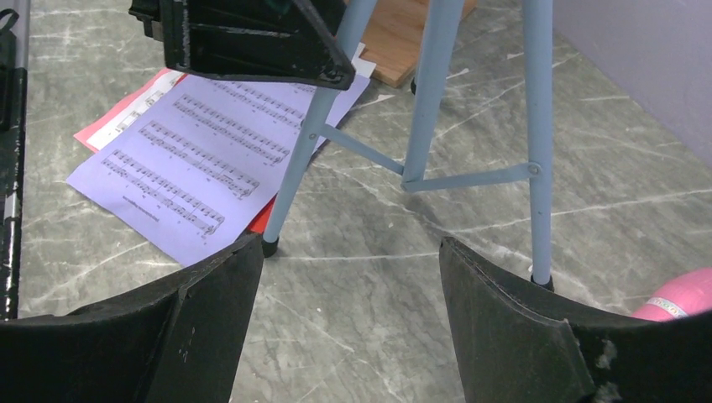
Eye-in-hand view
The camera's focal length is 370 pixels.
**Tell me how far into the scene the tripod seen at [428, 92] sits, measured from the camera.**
24 centimeters

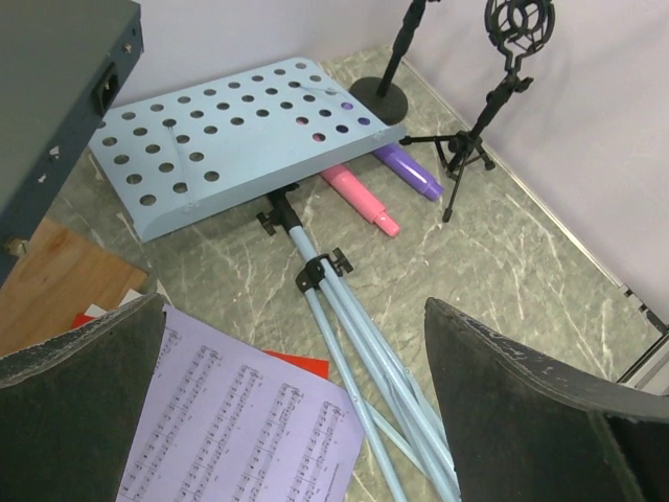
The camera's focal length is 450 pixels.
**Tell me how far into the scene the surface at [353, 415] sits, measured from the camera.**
52 centimeters

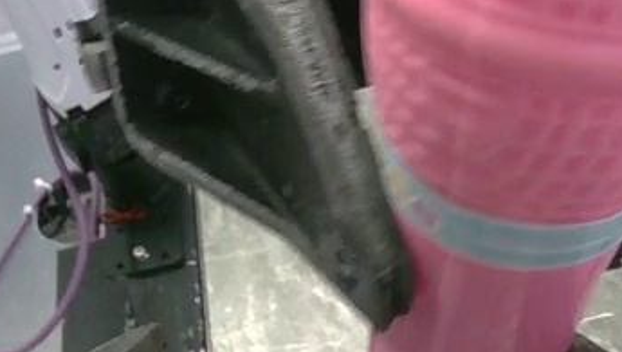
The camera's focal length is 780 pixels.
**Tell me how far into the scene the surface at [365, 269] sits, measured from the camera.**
11 centimeters

